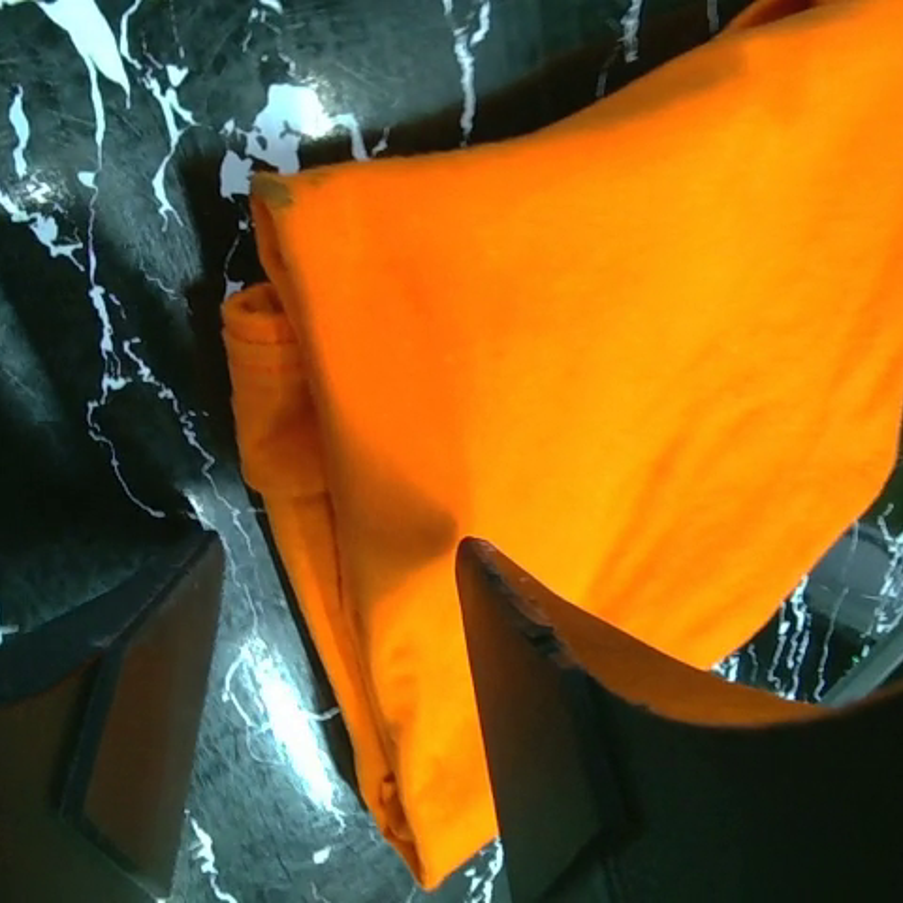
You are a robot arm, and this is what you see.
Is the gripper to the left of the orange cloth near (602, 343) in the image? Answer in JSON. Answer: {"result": true}
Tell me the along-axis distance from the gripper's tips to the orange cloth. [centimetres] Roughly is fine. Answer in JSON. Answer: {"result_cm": 4}
